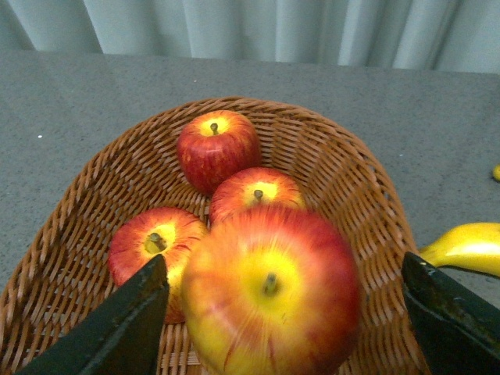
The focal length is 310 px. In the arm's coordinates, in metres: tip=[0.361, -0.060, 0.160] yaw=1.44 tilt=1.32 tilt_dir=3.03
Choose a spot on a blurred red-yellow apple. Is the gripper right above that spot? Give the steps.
Blurred red-yellow apple: at (270, 292)
Spot straight below the gripper: (277, 257)
Offset right in the image ≈ -0.003 m
Offset up in the image ≈ -0.010 m
Image right, in the arm's axes = (cos(yaw), sin(yaw)) = (cos(1.44), sin(1.44)) = (0.130, 0.991)
Image up, in the arm's axes = (-sin(yaw), cos(yaw)) = (-0.991, 0.130)
Move = offset right × image right + offset up × image up = -0.003 × (0.130, 0.991) + (-0.010) × (-0.991, 0.130) = (0.010, -0.004) m
New position = tip + move = (0.361, -0.060) + (0.010, -0.004) = (0.371, -0.064) m
Length of the move = √(0.010² + (-0.004)²) = 0.011 m
Lined up (within 0.02 m)? 0.011 < 0.02, so yes
